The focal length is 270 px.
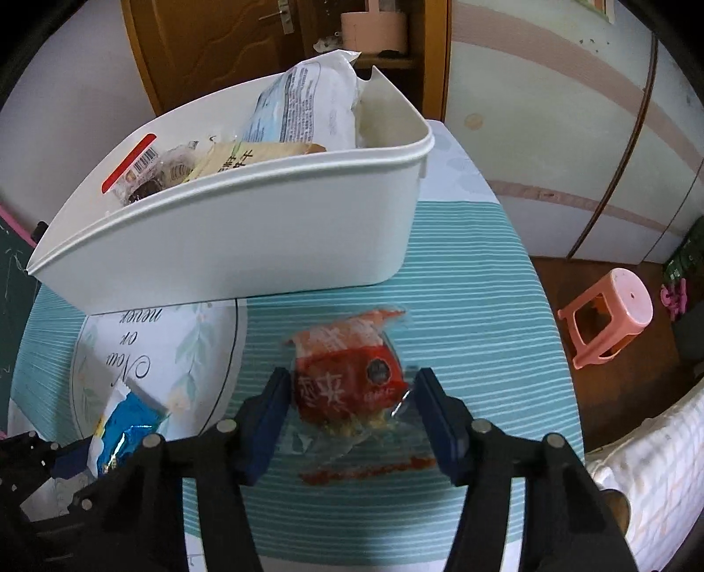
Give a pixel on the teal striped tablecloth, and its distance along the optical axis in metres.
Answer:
[462,286], 0.152 metres

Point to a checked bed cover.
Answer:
[660, 462]

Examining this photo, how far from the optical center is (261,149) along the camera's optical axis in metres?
0.141

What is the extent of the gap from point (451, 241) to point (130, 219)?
0.609 feet

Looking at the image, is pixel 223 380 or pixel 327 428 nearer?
pixel 327 428

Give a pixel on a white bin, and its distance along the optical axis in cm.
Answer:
(247, 233), 10.6 cm

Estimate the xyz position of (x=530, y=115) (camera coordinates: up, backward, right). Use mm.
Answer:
(509, -472, 482)

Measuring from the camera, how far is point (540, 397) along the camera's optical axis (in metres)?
0.112

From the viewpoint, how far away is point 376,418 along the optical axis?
0.348ft

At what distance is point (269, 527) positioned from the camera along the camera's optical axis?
0.293 feet

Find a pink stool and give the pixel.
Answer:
(612,317)

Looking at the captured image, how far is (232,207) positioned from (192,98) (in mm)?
1466

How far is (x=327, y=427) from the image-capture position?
0.347 ft

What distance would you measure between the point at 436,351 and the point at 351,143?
0.421 feet

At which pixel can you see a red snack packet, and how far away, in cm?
(348,379), 10.5 cm

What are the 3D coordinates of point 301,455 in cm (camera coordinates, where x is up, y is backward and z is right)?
(-7.0, -10.9, -2.4)

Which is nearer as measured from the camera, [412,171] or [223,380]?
[412,171]

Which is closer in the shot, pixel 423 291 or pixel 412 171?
pixel 412 171

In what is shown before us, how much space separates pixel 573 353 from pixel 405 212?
1048mm

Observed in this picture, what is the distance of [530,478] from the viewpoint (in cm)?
5.6

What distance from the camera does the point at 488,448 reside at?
0.209 feet

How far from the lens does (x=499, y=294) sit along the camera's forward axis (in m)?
0.147
